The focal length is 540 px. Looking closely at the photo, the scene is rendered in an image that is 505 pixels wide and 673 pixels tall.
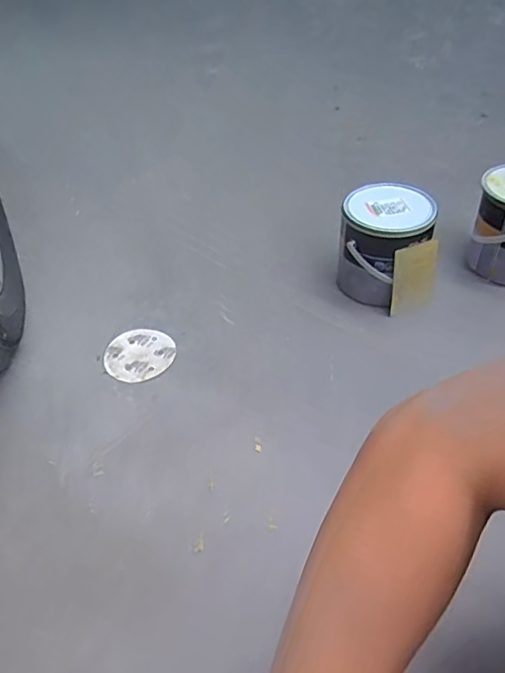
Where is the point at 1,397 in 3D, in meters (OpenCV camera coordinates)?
(-0.403, 0.098, 0.867)

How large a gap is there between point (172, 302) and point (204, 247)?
0.168 meters

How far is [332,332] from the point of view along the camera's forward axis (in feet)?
3.236

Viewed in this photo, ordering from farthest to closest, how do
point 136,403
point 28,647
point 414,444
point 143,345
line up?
point 143,345, point 136,403, point 28,647, point 414,444

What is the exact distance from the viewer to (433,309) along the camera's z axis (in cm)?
97.6

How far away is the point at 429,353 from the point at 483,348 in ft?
0.324

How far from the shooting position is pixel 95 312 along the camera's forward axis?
104.7 cm

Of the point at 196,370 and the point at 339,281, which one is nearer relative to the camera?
the point at 196,370

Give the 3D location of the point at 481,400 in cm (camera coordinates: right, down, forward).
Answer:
(12.7, 3.5, 29.9)

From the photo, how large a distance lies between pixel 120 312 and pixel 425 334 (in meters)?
0.573

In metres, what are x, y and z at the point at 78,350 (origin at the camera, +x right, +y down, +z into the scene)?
(-0.310, 0.025, 0.963)

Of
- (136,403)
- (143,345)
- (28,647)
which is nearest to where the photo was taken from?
(28,647)

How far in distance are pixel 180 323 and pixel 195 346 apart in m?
0.071

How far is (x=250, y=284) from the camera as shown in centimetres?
103.3

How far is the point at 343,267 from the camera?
1.014m

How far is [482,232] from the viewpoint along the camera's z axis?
98.4 cm

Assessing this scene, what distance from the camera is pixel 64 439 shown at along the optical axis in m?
0.815

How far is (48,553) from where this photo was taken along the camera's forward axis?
708mm

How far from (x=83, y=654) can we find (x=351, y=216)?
2.506ft

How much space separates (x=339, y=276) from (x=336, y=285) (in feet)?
0.093

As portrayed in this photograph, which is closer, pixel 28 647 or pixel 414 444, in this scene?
pixel 414 444

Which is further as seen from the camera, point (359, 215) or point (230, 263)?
point (230, 263)

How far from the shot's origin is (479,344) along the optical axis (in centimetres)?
99.0
